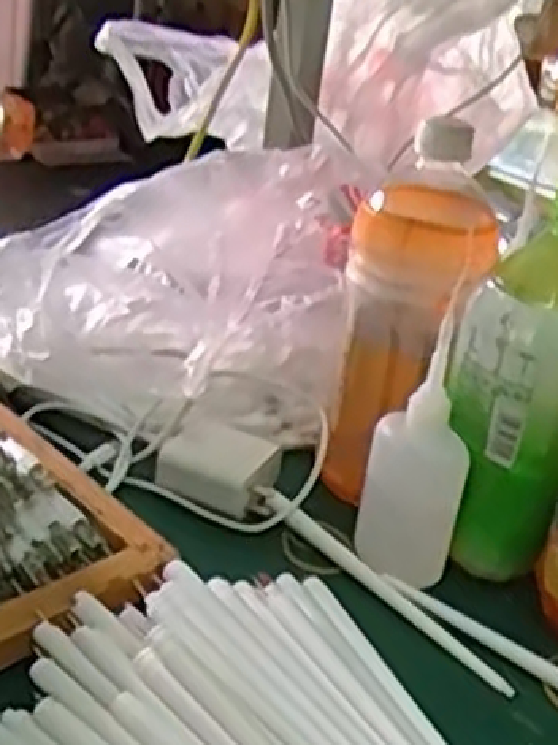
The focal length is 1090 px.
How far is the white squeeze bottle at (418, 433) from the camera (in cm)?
56.9
